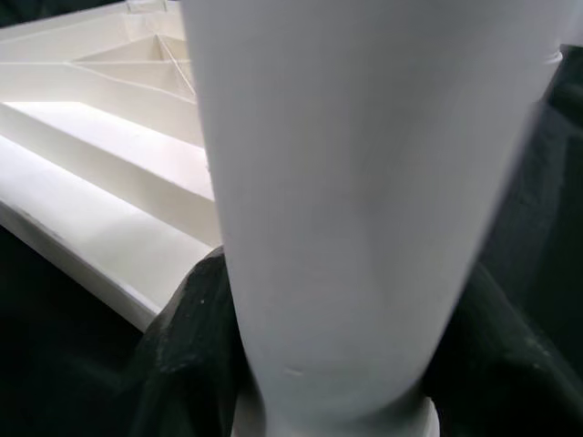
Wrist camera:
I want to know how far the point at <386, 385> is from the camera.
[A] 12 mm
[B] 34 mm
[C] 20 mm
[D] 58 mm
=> D
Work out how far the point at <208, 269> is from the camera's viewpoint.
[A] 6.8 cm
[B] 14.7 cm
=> A
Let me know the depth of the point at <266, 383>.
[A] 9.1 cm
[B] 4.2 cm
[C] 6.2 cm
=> C
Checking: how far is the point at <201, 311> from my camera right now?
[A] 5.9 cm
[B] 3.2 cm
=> A
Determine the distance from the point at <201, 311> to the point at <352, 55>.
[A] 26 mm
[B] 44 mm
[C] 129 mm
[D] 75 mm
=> B
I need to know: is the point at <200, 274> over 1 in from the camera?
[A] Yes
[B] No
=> A
